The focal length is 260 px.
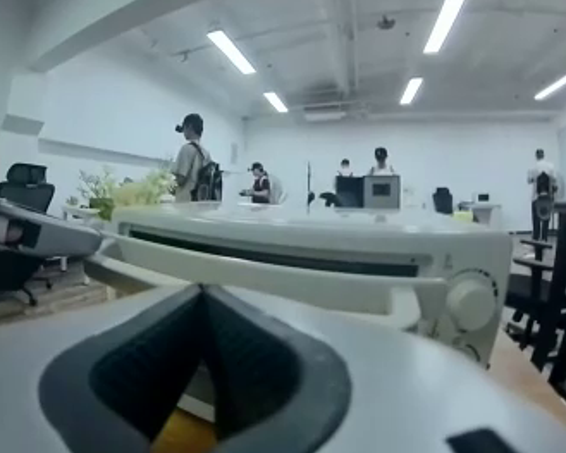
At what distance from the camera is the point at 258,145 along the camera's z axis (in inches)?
231.83

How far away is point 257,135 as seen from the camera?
19.186ft

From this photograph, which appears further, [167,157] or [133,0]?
[167,157]

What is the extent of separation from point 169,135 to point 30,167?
2633 millimetres

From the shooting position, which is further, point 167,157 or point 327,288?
point 167,157

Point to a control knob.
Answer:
(468, 305)

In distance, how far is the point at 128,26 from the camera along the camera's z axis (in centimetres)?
115.1

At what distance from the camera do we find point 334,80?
5.112 meters

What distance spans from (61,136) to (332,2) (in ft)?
12.600

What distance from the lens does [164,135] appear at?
11.794 feet

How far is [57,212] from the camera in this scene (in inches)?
87.37

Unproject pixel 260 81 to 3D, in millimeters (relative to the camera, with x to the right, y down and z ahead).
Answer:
(-341, -2890, 4706)

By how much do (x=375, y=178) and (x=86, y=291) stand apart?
3253 millimetres

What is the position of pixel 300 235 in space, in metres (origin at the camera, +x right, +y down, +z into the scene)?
(0.015, 0.008, 0.239)

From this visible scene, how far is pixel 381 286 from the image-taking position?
0.185 m

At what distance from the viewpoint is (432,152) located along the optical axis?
527.6 centimetres

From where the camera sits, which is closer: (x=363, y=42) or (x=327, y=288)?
(x=327, y=288)

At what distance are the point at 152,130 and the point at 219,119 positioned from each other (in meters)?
2.002
